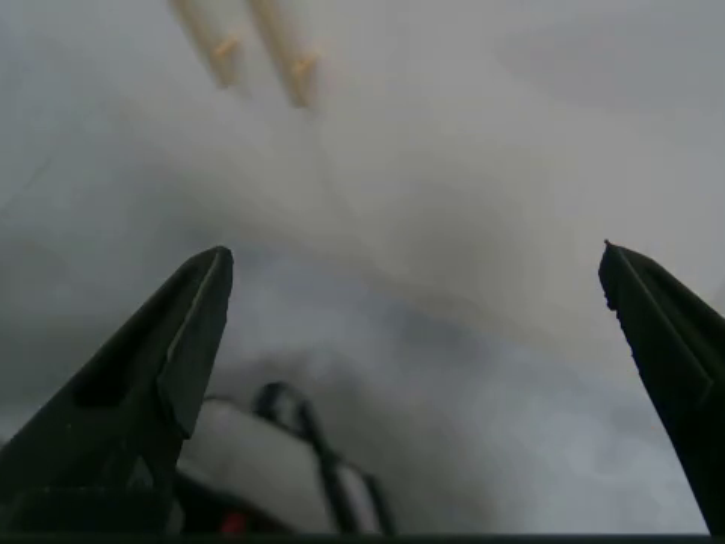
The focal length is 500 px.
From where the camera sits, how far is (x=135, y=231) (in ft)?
3.033

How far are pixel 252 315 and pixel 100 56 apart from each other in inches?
21.62

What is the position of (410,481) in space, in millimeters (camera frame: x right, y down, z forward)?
(78, 342, 800)

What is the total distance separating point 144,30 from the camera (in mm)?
479

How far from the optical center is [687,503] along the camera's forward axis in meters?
0.703

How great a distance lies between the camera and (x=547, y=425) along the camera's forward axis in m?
0.787

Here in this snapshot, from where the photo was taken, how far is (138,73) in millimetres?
553

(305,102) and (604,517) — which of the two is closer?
(305,102)

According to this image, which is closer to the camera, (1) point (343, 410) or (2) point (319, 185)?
(2) point (319, 185)

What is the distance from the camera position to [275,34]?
40.3cm

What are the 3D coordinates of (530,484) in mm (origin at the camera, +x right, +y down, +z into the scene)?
(264, 333, 756)

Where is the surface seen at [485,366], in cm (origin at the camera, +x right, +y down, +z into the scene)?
(21.5, 16.5, 85.0)

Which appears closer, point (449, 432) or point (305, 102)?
point (305, 102)

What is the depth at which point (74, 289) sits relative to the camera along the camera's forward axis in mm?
868

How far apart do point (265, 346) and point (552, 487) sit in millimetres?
561

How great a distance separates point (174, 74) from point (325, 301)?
0.535 m

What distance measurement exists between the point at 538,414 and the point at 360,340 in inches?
13.28

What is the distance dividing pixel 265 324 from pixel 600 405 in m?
0.623

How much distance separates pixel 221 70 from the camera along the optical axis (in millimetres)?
484

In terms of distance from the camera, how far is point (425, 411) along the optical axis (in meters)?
0.842

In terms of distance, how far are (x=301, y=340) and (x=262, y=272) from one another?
6.82 inches
